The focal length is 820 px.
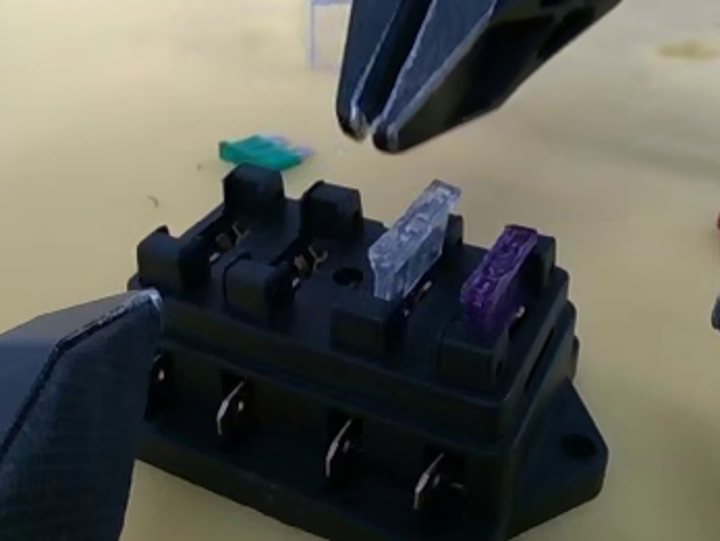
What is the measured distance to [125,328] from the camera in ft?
0.295

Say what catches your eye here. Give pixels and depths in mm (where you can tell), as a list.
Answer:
- green fuse (260, 152)
- black fuse box (341, 369): 117 mm
- purple fuse (499, 276): 111 mm
- pale whitish fuse (409, 237): 119 mm
- clear cover (324, 9)

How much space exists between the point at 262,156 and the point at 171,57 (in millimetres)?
88

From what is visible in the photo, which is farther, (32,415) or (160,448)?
(160,448)

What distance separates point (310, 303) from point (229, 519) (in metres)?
0.035

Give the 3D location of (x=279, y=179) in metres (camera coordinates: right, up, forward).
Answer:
(-0.014, 0.016, 0.139)

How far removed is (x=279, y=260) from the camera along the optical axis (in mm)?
126

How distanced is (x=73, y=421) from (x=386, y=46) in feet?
0.194

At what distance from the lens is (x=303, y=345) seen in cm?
11.9

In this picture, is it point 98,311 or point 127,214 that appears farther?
point 127,214

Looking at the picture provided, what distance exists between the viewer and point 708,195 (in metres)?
0.199

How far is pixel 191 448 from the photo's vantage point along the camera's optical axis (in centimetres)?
12.9

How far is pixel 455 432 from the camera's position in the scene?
4.43 inches

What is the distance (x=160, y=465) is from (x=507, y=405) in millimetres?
59

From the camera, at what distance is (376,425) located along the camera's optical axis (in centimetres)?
11.7

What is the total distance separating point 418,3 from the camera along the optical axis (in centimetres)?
10.4

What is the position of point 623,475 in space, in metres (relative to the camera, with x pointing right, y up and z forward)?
(0.042, -0.033, 0.131)

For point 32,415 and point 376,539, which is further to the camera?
point 376,539
